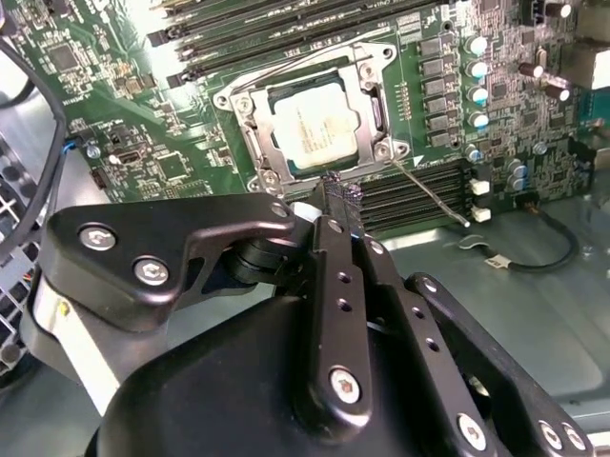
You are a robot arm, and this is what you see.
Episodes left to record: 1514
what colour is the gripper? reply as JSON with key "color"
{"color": "black"}

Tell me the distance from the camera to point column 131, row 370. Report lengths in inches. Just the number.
2.5

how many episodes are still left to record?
1514 episodes

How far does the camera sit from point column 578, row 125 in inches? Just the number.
8.7

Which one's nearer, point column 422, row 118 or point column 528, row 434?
point column 528, row 434

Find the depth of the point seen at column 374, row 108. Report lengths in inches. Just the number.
8.2

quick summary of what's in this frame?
A black robot gripper is reaching over a green computer motherboard with an open processor socket, memory slots and a few cables around it.

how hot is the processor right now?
Can't tell its temperature from a photo.

